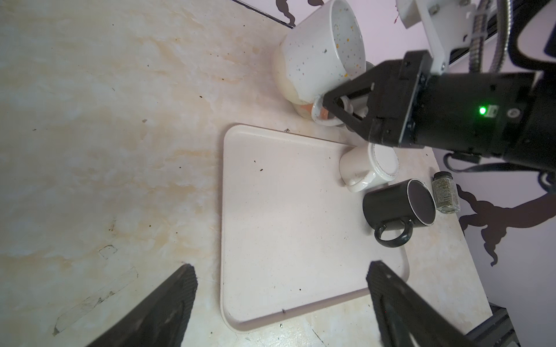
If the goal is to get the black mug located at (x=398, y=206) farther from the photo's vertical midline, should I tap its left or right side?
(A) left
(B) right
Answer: A
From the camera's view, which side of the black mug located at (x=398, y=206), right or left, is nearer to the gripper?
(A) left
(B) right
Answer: A
